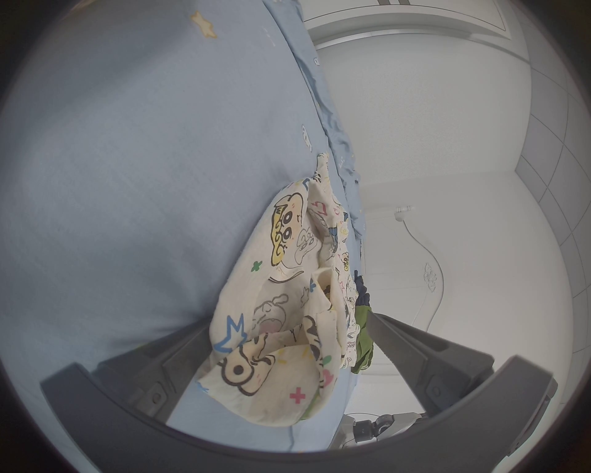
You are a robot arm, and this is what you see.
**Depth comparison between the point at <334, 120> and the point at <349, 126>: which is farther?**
point at <349, 126>

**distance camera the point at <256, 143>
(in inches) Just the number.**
4.5

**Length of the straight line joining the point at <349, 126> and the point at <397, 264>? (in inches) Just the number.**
52.4

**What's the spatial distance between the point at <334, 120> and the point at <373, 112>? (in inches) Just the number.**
45.0

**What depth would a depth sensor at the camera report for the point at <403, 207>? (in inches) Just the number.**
54.3

